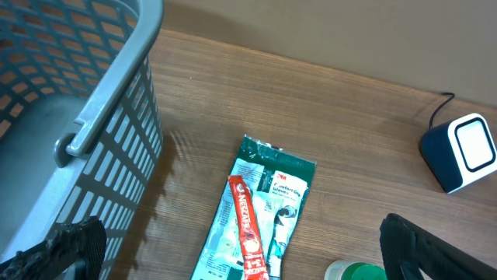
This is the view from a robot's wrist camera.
A person stands in front of the camera, facing it. Which of their hands, right or left, is nearer to the grey basket at pixel 78,163?
Answer:
right
Would the centre of the photo get closer to the grey basket at pixel 78,163 if the grey basket at pixel 78,163 were nudged slightly leftward?
Answer:
no
